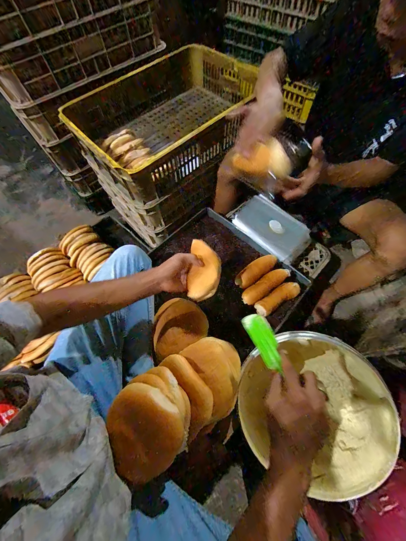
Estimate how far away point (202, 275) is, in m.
0.521
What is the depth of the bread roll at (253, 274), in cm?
68.4
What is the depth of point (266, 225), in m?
0.711
